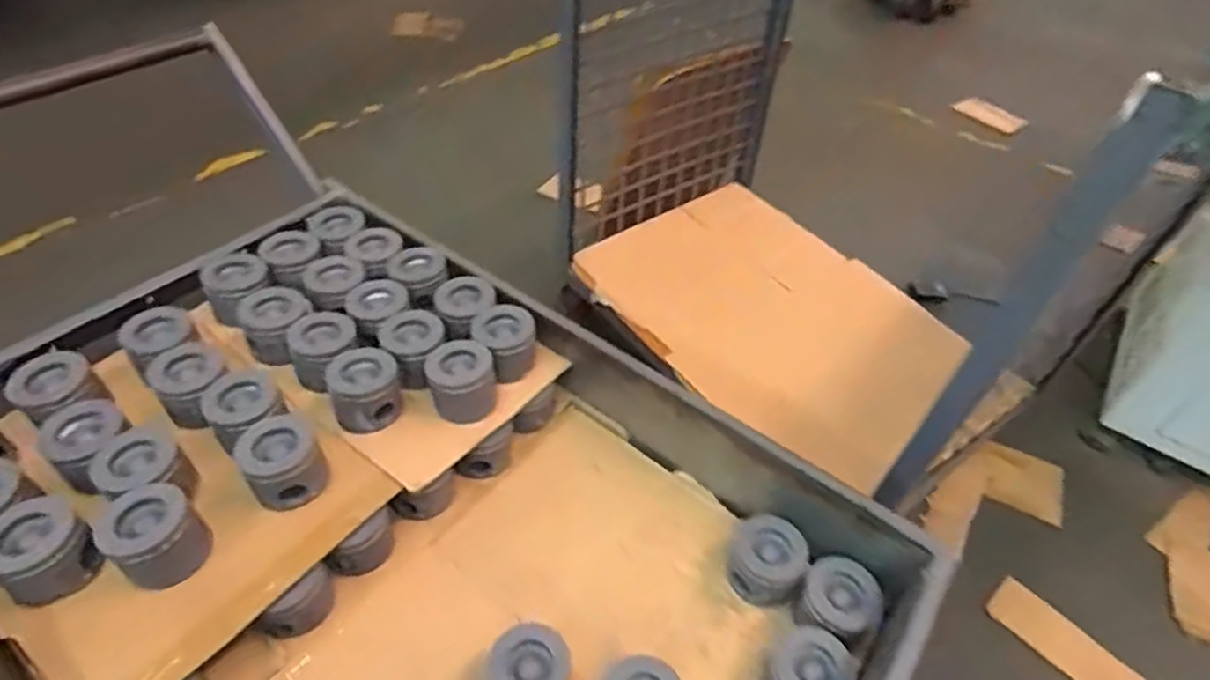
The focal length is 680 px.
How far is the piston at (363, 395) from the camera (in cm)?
93.0
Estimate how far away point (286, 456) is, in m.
0.80
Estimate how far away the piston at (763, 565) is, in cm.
87.1
